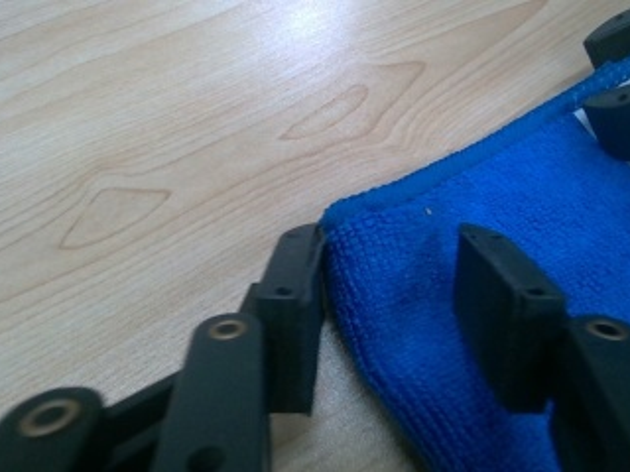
<question>What is the distance between the nubby blue terry cloth at pixel [617, 274] and point [164, 374], measured point to point?
[A] 0.207 m
[B] 0.390 m
[C] 0.110 m</question>
<answer>C</answer>
<question>Find the distance between point [294, 199] and the camera.
[A] 0.030 m
[B] 0.256 m
[C] 0.126 m
[D] 0.062 m</question>
<answer>C</answer>
<question>please estimate depth for point [164, 374]
[A] 0.061 m
[B] 0.173 m
[C] 0.036 m
[D] 0.103 m</question>
<answer>D</answer>
